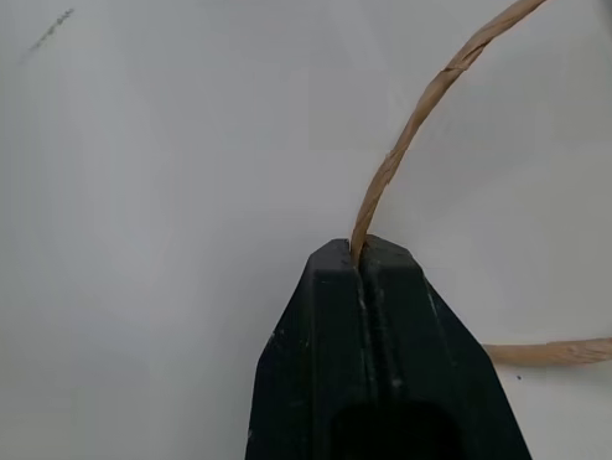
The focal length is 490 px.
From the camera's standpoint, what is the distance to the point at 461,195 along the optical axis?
0.337 feet

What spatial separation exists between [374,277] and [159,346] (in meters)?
0.048

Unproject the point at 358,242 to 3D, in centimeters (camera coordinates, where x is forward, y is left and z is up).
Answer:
(8.6, -0.9, -0.2)

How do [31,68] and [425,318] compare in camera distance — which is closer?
[425,318]

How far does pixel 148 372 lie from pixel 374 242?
0.168 ft

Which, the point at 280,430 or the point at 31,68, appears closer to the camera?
the point at 280,430

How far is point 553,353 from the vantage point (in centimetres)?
9.4

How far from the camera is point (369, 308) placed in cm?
7.2

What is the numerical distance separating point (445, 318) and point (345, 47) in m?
0.072

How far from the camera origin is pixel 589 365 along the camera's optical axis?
94mm

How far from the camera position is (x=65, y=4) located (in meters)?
0.118

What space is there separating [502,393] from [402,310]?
0.64 inches

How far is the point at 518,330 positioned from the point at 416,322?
41mm

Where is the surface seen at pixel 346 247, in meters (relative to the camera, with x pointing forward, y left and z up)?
(0.086, -0.007, -0.003)

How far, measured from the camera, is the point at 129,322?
0.322ft

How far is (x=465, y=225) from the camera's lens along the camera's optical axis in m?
0.102

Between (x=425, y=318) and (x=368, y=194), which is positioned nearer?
(x=425, y=318)

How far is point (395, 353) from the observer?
64 millimetres

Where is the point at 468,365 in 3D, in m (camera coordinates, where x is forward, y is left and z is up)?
(0.065, -0.021, -0.018)

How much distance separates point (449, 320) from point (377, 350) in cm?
1.2

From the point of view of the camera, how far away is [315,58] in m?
0.114
